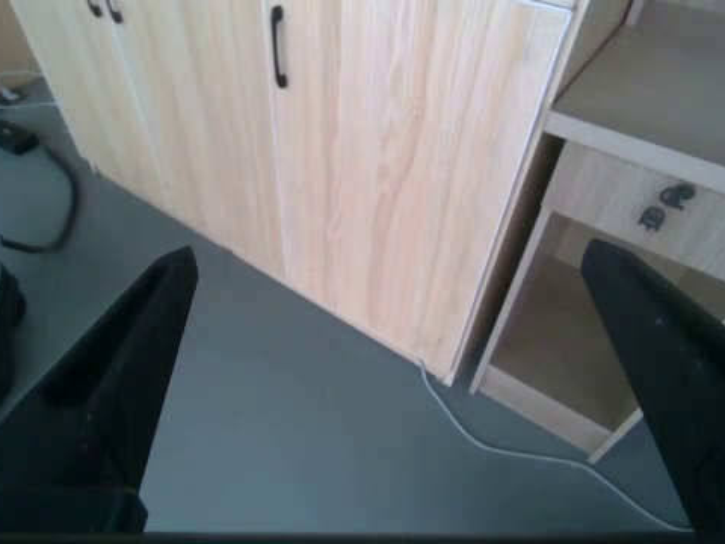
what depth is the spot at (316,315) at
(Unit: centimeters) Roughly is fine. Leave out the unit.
123
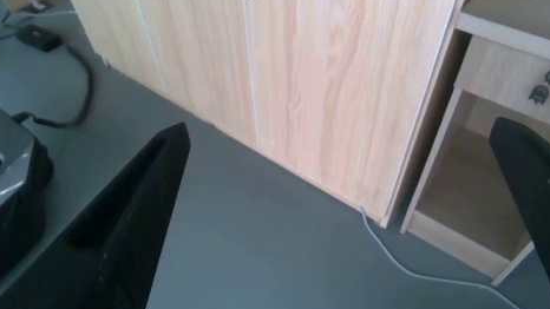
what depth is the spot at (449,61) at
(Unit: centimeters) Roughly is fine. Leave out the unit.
70
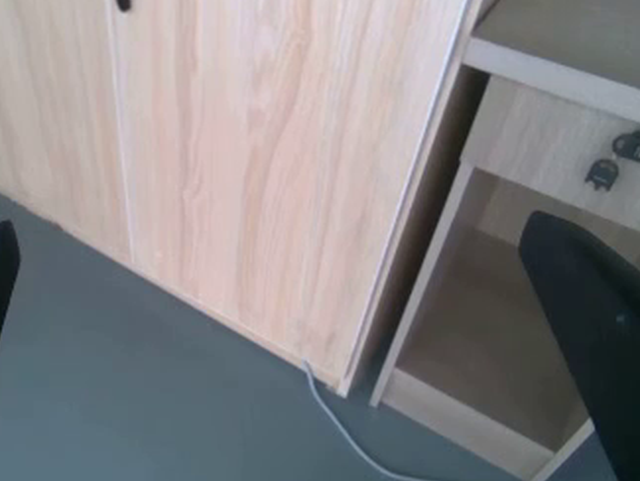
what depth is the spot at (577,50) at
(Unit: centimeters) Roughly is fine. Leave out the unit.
68
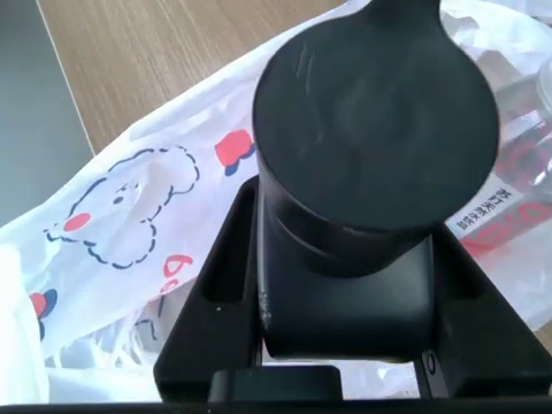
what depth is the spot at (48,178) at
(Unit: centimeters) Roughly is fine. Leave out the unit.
107
